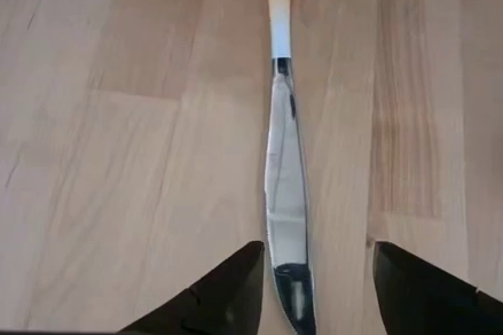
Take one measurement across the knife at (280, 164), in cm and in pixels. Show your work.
Actual span ~ 1.8 cm
Edges: (266, 166), (303, 163)
Apparent span = sqrt((303 - 266)**2 + (166 - 163)**2) = 37 px
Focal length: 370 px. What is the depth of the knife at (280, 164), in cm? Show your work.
Distance from the camera = focal length * actual span / apparent span = 370 * 1.8 / 37 = 18.0 cm
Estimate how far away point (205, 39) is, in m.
0.191
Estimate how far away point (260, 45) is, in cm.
19.2
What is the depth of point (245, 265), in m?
0.086
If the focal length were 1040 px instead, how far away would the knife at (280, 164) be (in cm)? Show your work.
Distance from the camera = focal length * actual span / apparent span = 1040 * 1.8 / 37 = 50.6 cm
